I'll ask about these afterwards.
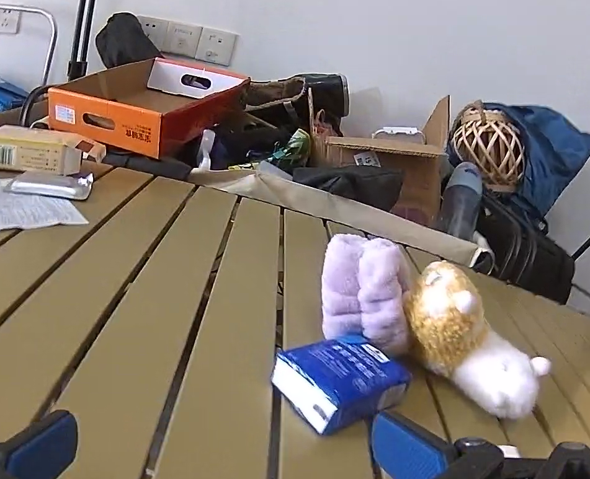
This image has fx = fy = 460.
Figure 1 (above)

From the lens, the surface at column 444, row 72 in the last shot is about 110.7 cm away.
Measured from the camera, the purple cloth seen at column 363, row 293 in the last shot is 30.5 cm away.
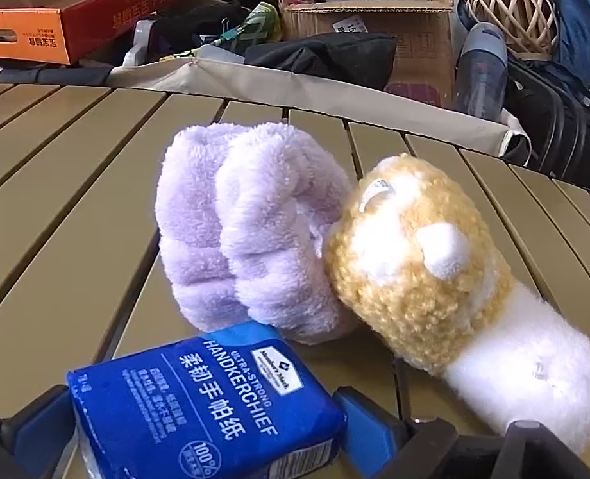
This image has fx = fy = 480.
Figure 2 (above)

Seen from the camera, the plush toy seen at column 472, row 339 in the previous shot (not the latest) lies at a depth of 30.8 cm.
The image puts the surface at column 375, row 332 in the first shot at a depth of 31.1 cm.
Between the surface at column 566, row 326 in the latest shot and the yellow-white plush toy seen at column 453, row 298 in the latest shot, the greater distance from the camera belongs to the surface at column 566, row 326 in the latest shot.
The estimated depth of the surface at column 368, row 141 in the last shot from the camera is 43.5 cm.
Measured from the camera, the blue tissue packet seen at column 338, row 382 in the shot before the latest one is 25.4 cm away.
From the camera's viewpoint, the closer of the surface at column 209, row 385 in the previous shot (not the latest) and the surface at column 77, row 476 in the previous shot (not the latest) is the surface at column 77, row 476 in the previous shot (not the latest).
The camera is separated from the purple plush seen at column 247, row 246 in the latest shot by 14.9 cm.
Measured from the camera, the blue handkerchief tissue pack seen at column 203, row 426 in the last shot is 11.8 cm away.
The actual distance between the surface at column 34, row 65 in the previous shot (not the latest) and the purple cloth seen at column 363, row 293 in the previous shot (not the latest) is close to 117.1 cm.
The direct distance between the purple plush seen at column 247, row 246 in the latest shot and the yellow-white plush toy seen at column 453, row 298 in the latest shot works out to 6.5 cm.
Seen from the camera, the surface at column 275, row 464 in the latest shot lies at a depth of 12.0 cm.
